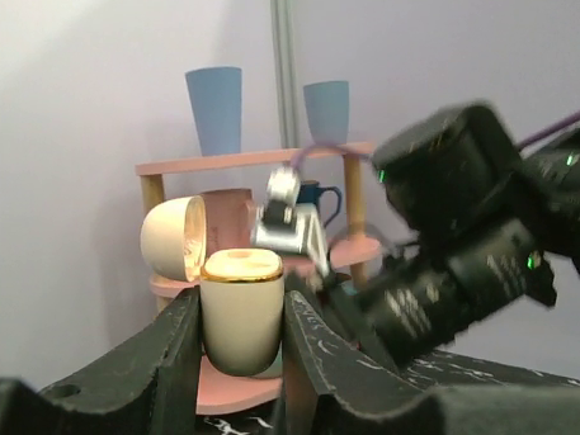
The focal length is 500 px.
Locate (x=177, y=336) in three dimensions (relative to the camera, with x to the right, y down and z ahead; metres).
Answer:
(-0.024, 0.025, 0.101)

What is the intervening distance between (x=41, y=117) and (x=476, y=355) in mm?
807

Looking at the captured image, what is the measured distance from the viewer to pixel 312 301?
0.279 m

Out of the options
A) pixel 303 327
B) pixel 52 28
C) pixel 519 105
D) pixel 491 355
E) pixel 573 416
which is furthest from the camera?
pixel 491 355

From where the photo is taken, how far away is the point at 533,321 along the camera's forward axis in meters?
0.817

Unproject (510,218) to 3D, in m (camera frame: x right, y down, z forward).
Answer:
(0.124, 0.001, 0.289)

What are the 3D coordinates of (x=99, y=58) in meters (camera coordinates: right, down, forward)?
(-0.295, -0.246, 0.751)

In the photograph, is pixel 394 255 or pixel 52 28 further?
pixel 52 28

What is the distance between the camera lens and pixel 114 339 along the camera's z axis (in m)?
0.788

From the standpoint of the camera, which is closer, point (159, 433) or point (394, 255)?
point (159, 433)

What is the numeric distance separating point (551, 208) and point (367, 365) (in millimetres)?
234

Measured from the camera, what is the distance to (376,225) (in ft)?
3.206

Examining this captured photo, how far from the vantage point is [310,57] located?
1019mm

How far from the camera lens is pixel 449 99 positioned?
2.805 feet

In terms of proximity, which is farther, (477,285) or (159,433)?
(477,285)

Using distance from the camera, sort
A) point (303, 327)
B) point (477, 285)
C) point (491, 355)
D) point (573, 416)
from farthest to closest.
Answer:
point (491, 355) > point (477, 285) > point (303, 327) > point (573, 416)

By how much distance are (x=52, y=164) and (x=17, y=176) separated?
5.5 cm

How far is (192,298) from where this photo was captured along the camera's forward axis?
0.130 metres

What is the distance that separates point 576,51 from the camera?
73.5 cm

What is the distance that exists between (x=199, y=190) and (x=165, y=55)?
24.4 centimetres

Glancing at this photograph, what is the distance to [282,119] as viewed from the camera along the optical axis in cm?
107.7

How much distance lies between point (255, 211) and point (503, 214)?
45.7 cm

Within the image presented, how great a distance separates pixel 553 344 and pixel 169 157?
699mm
